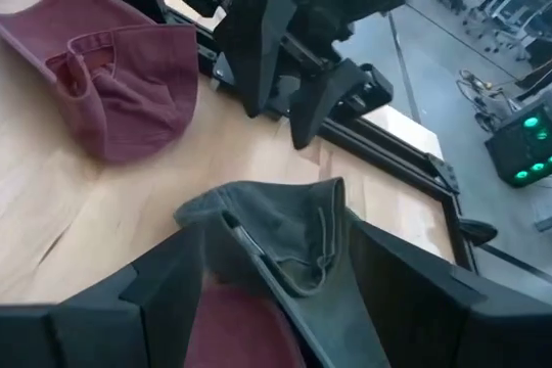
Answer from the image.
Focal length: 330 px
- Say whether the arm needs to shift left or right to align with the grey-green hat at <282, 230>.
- right
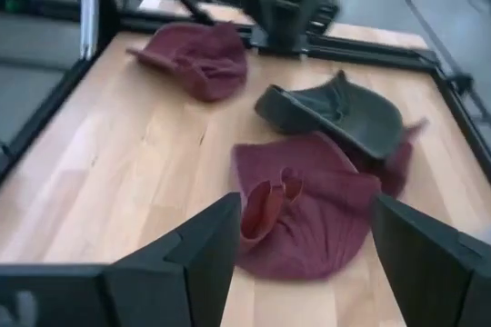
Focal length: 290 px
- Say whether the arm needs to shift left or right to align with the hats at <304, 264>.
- right
